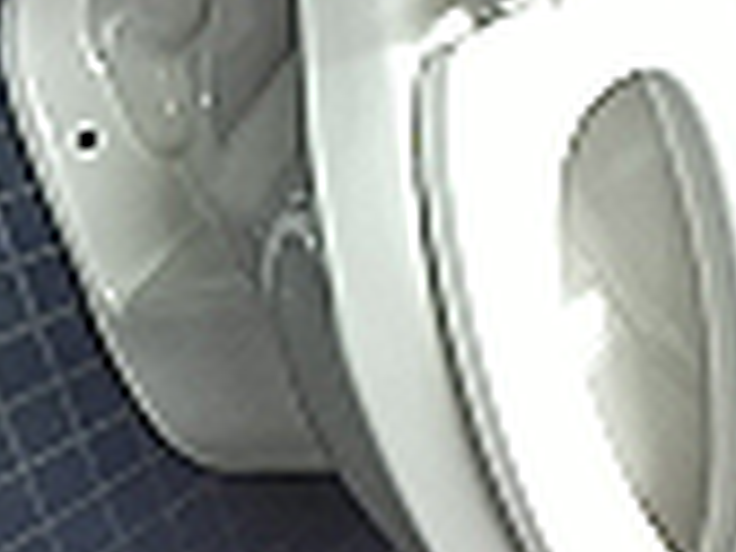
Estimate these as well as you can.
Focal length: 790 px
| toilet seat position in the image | <521, 311> |
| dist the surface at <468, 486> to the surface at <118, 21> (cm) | 48 |
